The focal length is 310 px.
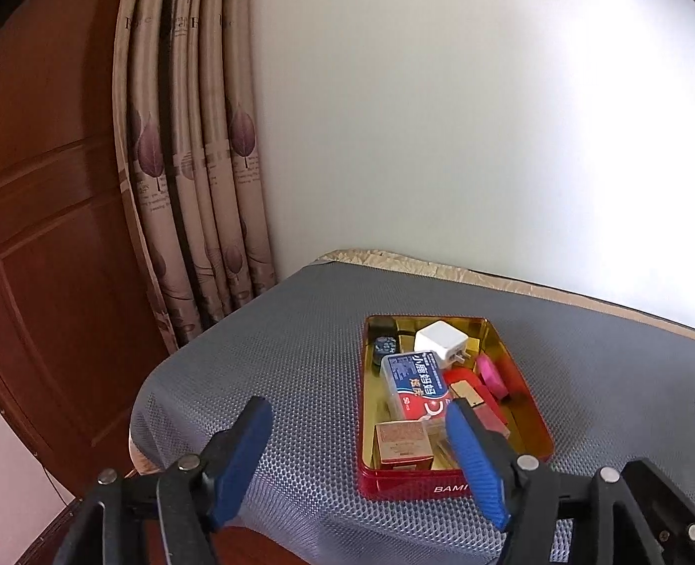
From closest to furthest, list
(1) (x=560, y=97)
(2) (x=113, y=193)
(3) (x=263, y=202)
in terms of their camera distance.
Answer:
(1) (x=560, y=97)
(2) (x=113, y=193)
(3) (x=263, y=202)

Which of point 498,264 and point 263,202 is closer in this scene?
point 498,264

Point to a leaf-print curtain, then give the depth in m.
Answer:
(200,183), 0.728 m

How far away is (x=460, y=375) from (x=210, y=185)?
0.78 m

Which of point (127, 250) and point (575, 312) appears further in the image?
point (127, 250)

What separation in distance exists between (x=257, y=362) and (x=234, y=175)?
0.63 meters

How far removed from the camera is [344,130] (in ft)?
2.33

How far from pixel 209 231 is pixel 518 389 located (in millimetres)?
810

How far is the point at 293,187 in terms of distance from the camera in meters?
0.85

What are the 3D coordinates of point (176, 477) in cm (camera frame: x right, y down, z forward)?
(-4.6, 4.9, 5.9)

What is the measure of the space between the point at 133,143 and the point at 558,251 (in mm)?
1026

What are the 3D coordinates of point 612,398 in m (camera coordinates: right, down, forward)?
(0.375, 0.150, 0.284)

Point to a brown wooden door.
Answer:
(41, 223)

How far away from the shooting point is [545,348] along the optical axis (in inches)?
15.96

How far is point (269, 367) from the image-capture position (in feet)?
1.31

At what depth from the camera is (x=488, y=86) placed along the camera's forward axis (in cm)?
50.8

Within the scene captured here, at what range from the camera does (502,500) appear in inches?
2.25

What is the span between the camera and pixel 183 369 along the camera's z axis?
1.296ft

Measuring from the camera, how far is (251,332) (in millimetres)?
481
